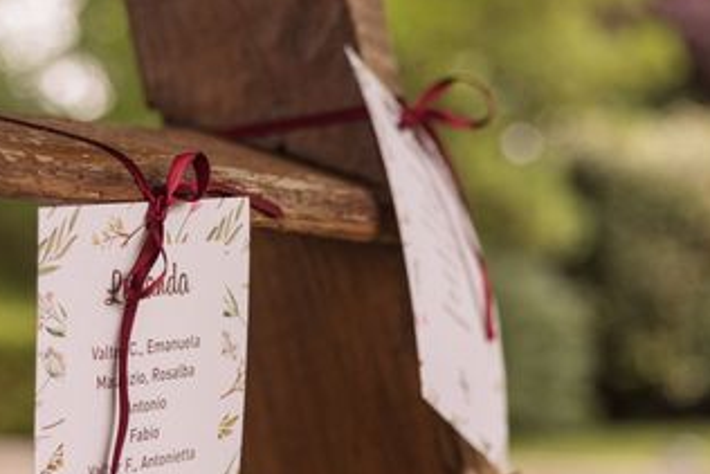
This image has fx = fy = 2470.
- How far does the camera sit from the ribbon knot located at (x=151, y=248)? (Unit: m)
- It's about 0.896 metres away.
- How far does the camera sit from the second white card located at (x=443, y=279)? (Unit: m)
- It's about 1.077 metres away.
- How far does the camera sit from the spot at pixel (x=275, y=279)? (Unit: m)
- It's about 1.152 metres away.
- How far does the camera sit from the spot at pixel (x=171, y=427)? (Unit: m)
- It's about 0.929 metres away.
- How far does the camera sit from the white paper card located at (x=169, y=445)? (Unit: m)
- It's about 0.930 metres away.
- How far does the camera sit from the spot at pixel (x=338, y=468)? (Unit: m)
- It's about 1.147 metres away.
